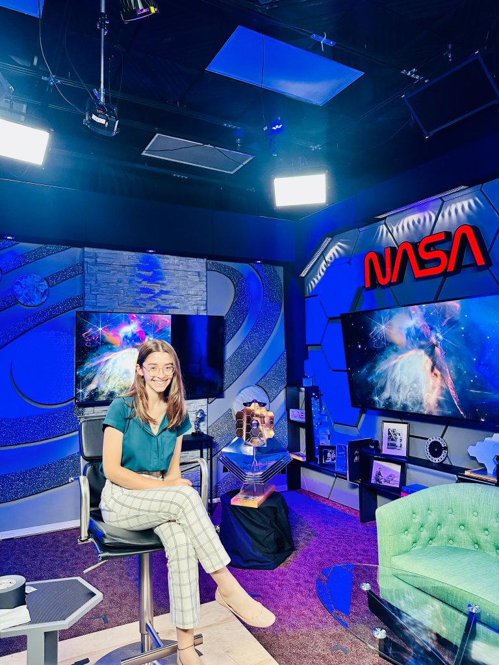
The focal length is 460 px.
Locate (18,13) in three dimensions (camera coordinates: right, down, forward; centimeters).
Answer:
(-136, -188, 272)

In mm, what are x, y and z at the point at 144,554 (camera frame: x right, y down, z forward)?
(-472, 1001, 2082)

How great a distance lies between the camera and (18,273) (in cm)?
433

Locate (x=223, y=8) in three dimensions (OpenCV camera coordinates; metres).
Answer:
(-0.15, -1.83, 2.61)

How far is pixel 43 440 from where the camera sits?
436 cm

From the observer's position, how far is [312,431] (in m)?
5.20

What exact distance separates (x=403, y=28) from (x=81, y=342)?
11.9 ft

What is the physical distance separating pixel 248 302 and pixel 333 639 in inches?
144

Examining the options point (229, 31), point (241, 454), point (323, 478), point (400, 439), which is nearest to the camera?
point (229, 31)

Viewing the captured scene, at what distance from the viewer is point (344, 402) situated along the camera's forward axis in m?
4.95

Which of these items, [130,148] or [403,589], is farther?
[130,148]

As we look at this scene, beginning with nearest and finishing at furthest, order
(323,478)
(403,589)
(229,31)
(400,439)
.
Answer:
(403,589) < (229,31) < (400,439) < (323,478)

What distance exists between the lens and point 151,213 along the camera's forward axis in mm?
4781

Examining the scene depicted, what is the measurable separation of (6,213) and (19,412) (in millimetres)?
1805

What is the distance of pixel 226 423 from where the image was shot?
525 cm

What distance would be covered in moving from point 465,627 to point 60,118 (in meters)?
4.19

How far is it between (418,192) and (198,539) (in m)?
3.36

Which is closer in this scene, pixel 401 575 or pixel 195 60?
pixel 401 575

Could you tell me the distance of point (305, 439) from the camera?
523cm

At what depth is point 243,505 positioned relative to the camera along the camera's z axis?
131 inches

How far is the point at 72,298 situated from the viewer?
4.53 m

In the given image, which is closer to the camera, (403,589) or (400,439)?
(403,589)

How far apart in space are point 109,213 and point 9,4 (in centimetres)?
207
